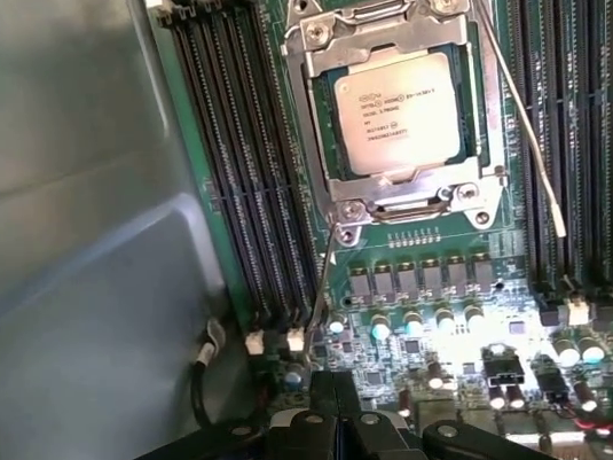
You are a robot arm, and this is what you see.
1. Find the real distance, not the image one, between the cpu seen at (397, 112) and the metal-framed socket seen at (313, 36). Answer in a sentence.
They're about 4.3 centimetres apart.
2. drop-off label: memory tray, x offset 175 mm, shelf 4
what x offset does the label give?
175 mm
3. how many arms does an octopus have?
an octopus has eight arms.
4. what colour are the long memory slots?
they're black.
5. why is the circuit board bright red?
it isn't red, the board is green.
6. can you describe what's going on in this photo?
it's a close view of a computer motherboard with a processor sitting in a metal-framed socket and long memory slots on both sides. a smooth grey surface fills the left side, and part of a black gripper pokes in at the bottom.
